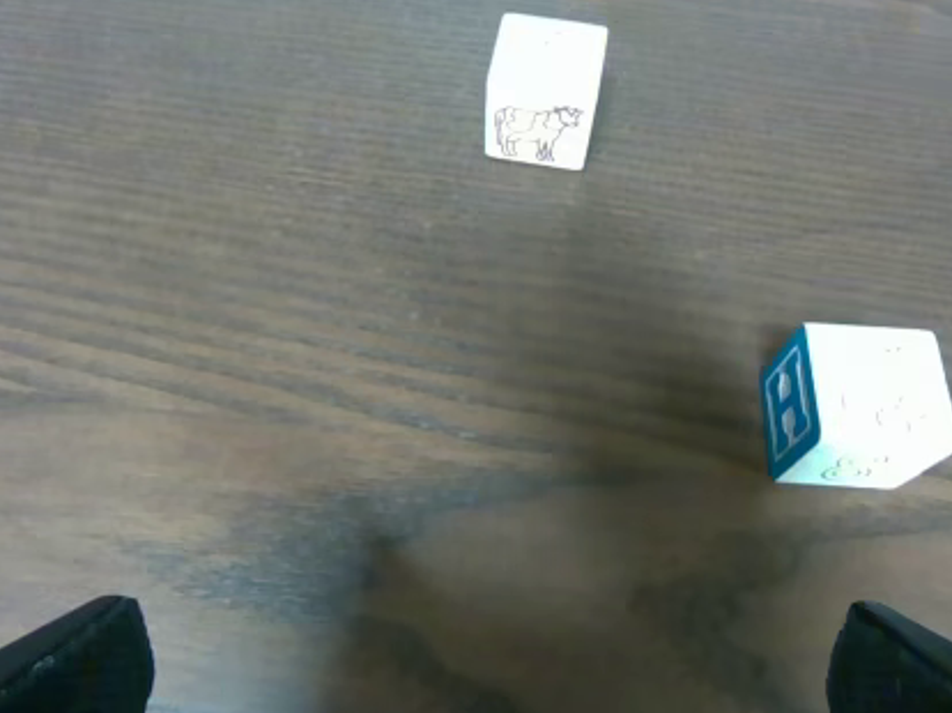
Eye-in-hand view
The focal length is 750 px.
Tell me: does a rightward step of the gripper take it away from the cow drawing?
[A] No [B] Yes

A

In relation to the cube at (x=854, y=385), is the cow drawing right or left in the image?
[A] right [B] left

B

In image coordinates, must the cube at (x=854, y=385) move up or down to reach the cow drawing?
[A] up [B] down

A

